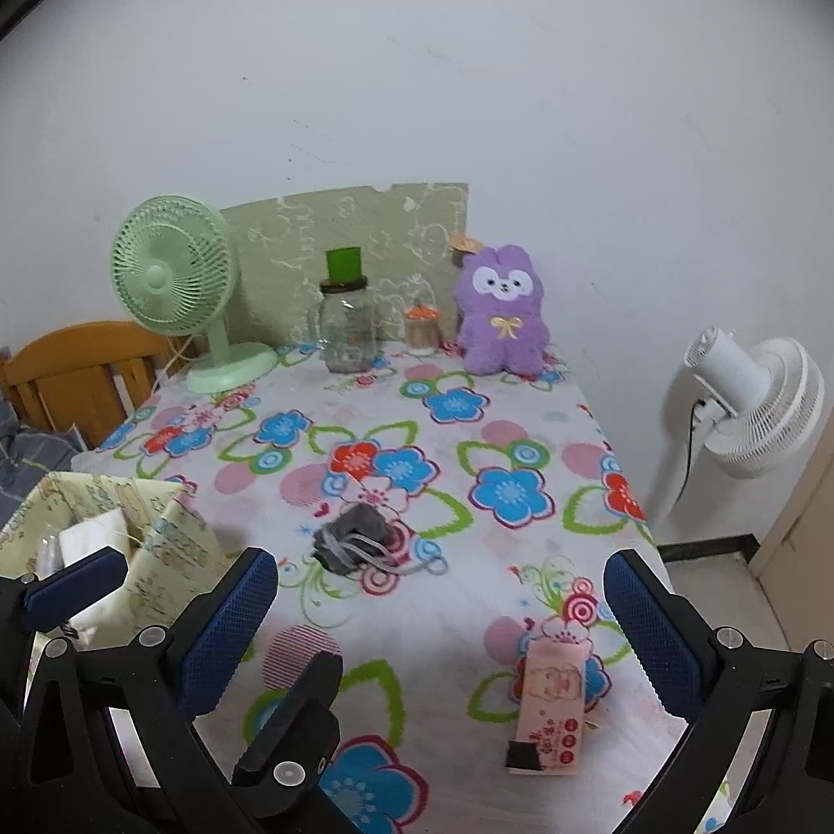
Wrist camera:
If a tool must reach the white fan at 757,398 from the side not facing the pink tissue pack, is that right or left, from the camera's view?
right
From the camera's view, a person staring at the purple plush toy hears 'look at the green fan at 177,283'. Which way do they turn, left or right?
left
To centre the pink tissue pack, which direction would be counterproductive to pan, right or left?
left
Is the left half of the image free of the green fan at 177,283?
no
